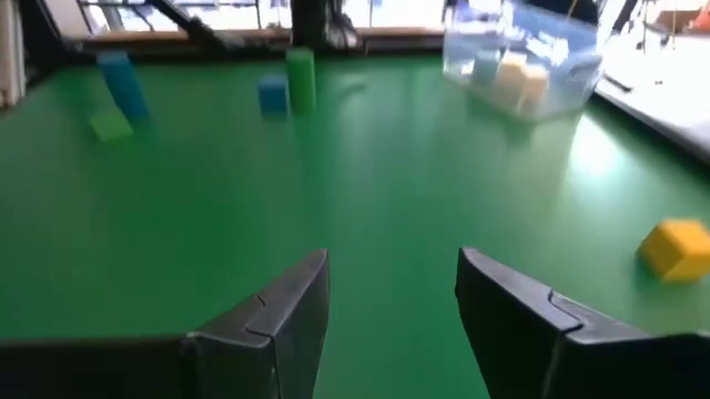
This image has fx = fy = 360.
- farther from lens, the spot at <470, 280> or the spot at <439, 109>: The spot at <439, 109>
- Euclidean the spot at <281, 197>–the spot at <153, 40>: 41.1 centimetres
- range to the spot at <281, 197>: 31.4 centimetres
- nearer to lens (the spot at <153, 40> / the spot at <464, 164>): The spot at <464, 164>
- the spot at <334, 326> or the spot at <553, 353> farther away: The spot at <334, 326>
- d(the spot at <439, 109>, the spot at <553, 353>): 42.2 centimetres
